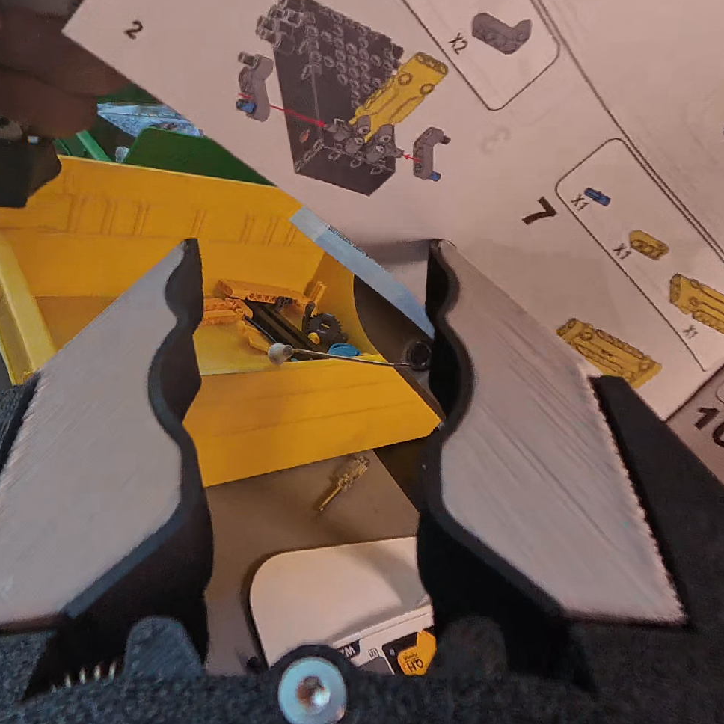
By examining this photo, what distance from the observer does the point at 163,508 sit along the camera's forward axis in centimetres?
7.3

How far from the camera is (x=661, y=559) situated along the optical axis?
72 mm

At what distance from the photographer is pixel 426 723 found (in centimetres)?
5.4

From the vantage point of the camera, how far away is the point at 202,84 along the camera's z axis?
4.25 inches

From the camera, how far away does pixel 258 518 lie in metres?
0.344

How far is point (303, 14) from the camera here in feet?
0.348

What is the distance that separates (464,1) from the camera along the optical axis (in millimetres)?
113

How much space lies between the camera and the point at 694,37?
130mm

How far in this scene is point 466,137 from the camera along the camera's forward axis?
0.129 m
